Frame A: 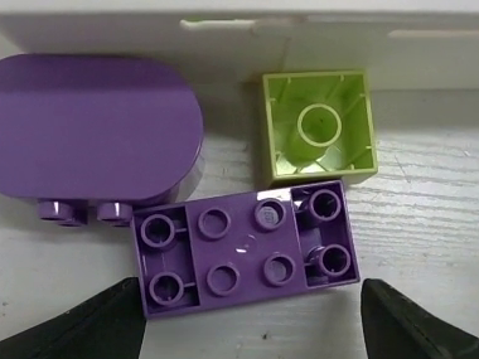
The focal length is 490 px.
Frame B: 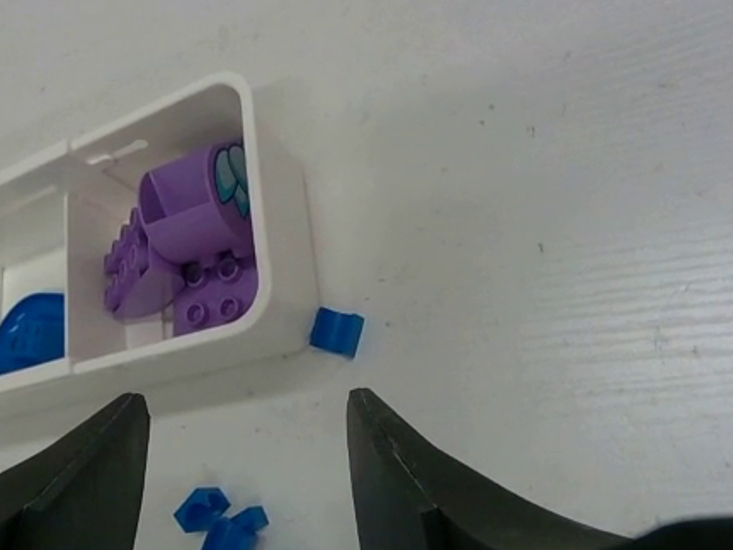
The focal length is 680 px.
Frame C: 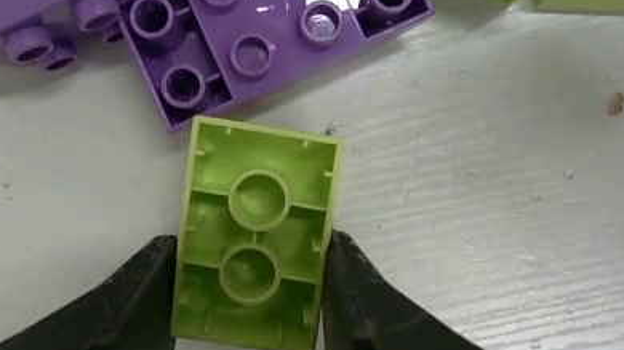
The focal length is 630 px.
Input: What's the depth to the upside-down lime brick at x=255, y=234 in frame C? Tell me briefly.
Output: It's about 0.135m away.
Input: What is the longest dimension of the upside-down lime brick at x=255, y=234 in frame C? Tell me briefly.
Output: close to 0.047m
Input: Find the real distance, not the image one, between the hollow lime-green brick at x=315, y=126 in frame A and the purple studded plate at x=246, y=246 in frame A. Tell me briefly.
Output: About 0.043m, straight-line.
